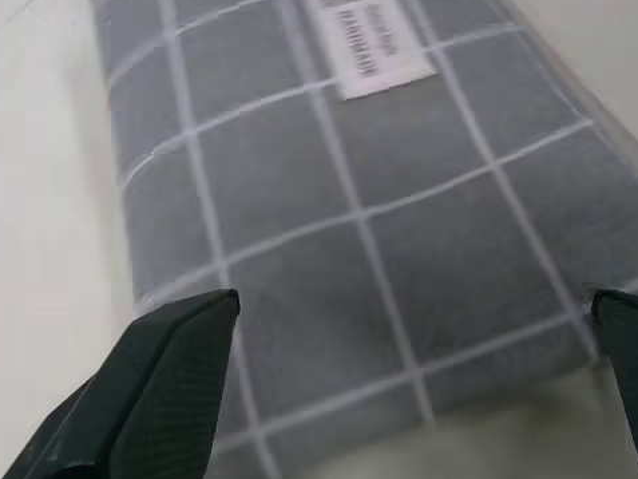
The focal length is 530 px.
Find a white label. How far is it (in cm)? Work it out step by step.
Position in the image: (375, 54)
Edge pixels: (323, 40), (402, 11)
Span in pixels = √((402 - 323)² + (40 - 11)²) = 84 px
Physical span ≈ 2.3 cm
Distance = focal length · physical span / span in pixels = 530 · 2.3 / 84 = 14.5 cm
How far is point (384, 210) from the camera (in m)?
0.115
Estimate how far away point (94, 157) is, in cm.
18.6
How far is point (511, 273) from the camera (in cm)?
10.5
